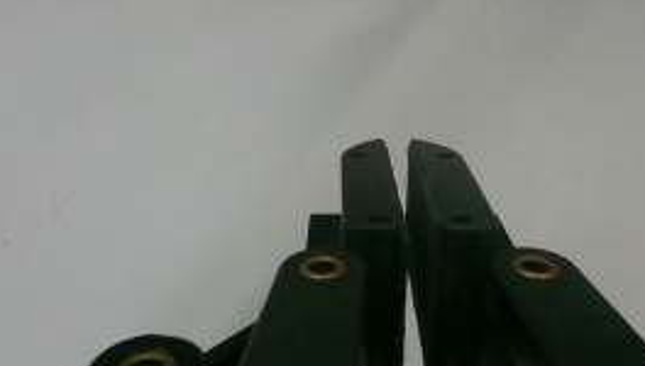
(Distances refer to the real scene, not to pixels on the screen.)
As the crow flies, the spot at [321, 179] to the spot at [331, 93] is 1.7 in.
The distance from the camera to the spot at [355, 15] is 9.7 in.
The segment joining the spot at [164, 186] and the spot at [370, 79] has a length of 3.7 in.
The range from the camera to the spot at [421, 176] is 3.9 in.
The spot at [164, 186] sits 8.1 in from the camera.
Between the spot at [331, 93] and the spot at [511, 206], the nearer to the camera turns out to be the spot at [511, 206].
